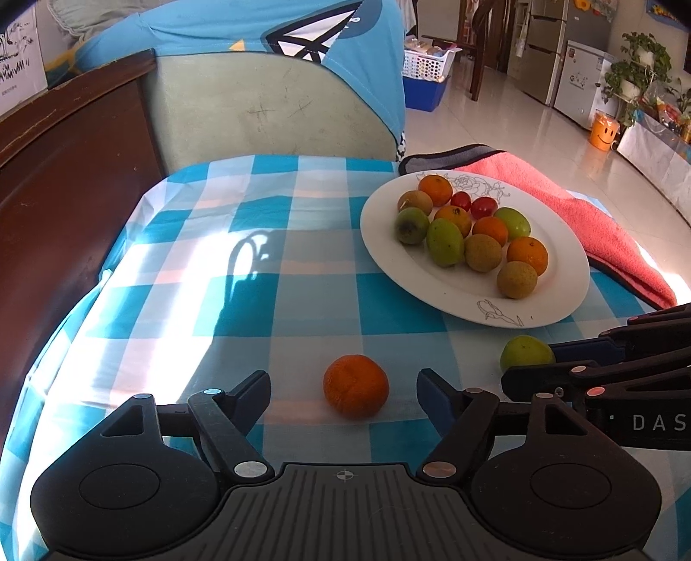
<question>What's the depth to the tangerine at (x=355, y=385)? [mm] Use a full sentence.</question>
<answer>The range from the camera to the tangerine at (x=355, y=385) is 152 millimetres.</answer>
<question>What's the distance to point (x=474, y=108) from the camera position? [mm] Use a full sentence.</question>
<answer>The z-distance from the camera to point (x=474, y=108) is 1668 millimetres.</answer>
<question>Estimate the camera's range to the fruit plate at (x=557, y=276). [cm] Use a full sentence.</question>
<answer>The camera is separated from the fruit plate at (x=557, y=276) by 21.9 centimetres.</answer>
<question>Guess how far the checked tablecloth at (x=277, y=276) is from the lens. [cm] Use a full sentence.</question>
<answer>The camera sees the checked tablecloth at (x=277, y=276) at a depth of 23.4 centimetres.</answer>
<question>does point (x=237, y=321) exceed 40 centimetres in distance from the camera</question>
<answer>no</answer>
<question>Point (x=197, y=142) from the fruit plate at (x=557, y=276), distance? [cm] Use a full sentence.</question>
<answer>The actual distance between point (x=197, y=142) and the fruit plate at (x=557, y=276) is close to 42.1 centimetres.</answer>
